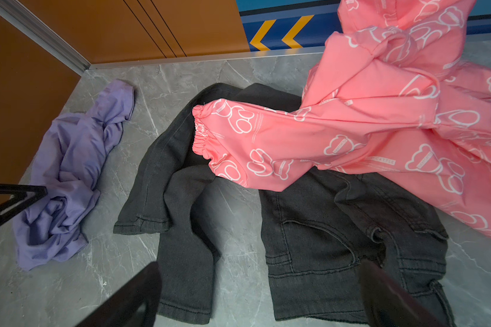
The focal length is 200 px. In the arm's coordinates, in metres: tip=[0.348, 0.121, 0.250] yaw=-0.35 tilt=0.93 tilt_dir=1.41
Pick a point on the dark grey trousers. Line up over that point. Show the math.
Dark grey trousers: at (338, 219)
Going straight down, the gripper lands at: (294, 261)
Error right in the picture ≈ 0.065 m
Error up in the picture ≈ 0.050 m
Picture right, in the arm's axes = (cos(yaw), sin(yaw)) = (cos(-0.35), sin(-0.35)) = (0.939, -0.343)
Picture up, in the arm's axes = (-sin(yaw), cos(yaw)) = (0.343, 0.939)
Move = error right × picture right + error up × picture up = 0.065 × (0.939, -0.343) + 0.050 × (0.343, 0.939) = (0.078, 0.025) m
Target = tip + move = (0.348, 0.121) + (0.078, 0.025) = (0.426, 0.146) m
Distance to move = √(0.078² + 0.025²) = 0.082 m
Lined up before moving (within 0.02 m)? 0.082 ≥ 0.02, so no
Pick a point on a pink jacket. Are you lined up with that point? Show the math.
Pink jacket: at (407, 113)
Going straight down, the gripper lands at: (294, 261)
Error right in the picture ≈ 0.130 m
Error up in the picture ≈ 0.125 m
Picture right, in the arm's axes = (cos(yaw), sin(yaw)) = (cos(-0.35), sin(-0.35)) = (0.939, -0.343)
Picture up, in the arm's axes = (-sin(yaw), cos(yaw)) = (0.343, 0.939)
Move = error right × picture right + error up × picture up = 0.130 × (0.939, -0.343) + 0.125 × (0.343, 0.939) = (0.165, 0.073) m
Target = tip + move = (0.348, 0.121) + (0.165, 0.073) = (0.513, 0.194) m
Distance to move = √(0.165² + 0.073²) = 0.180 m
Lined up (within 0.02 m)? 0.180 ≥ 0.02, so no
